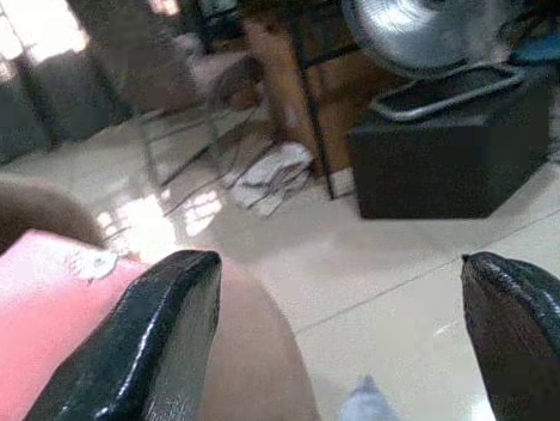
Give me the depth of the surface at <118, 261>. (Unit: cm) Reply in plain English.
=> The distance between the lens and the surface at <118, 261> is 77.3 centimetres.
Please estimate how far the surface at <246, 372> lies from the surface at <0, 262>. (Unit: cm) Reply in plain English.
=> The actual distance between the surface at <246, 372> and the surface at <0, 262> is close to 39.9 centimetres.
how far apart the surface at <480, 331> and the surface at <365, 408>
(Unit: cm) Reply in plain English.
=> Measured point to point, the surface at <480, 331> and the surface at <365, 408> are 49.7 centimetres apart.
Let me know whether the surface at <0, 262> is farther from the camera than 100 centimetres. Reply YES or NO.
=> NO
